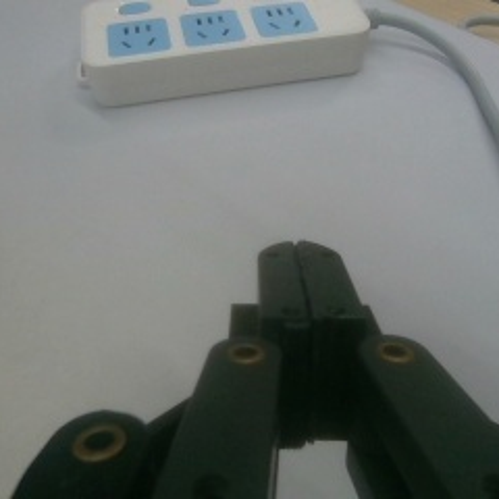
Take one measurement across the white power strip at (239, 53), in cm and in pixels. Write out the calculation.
Physical span: about 16.2 cm
Opposite edges: (82, 53), (362, 53)
Apparent span = 362 - 82 = 280 px
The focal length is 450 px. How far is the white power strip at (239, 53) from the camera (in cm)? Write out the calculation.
Distance = focal length * physical span / apparent span = 450 * 16.2 / 280 = 26.0 cm
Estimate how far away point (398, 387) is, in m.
0.06
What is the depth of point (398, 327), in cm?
19.0
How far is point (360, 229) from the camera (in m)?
0.22
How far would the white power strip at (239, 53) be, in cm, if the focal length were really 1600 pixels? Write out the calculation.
Distance = focal length * physical span / apparent span = 1600 * 16.2 / 280 = 92.6 cm
